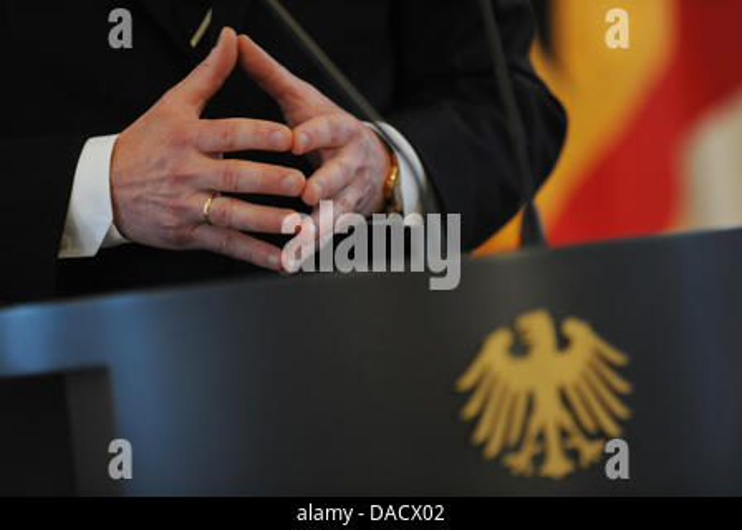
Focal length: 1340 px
Operator: Tell me the distance between the camera and the white dress shirt cuff at (91, 202).
[A] 42.4cm
[B] 92.8cm
Robot: B
Operator: I'd like to know the distance between the white dress shirt cuff at (91, 202) and the surface at (469, 308).
[A] 40.5cm
[B] 19.9cm
Robot: A
Operator: From where this photo was taken, how far away is the surface at (356, 156)?
[A] 46.1cm
[B] 202.7cm
[C] 96.7cm
Robot: C
Operator: Measure the surface at (9, 327) to the surface at (318, 411), straight line.
[A] 14.9cm
[B] 8.3cm
Robot: A
Operator: How far does the surface at (318, 411) lie from the point of view of this shot?
[A] 88.5cm
[B] 60.8cm
Robot: B
Operator: What is the depth value of the surface at (469, 308)?
[A] 60.8cm
[B] 92.9cm
[C] 142.2cm
[D] 217.5cm
Robot: A
Operator: depth from camera for the surface at (9, 327)
[A] 62.0cm
[B] 236.0cm
[C] 460.7cm
[D] 120.9cm
Robot: A
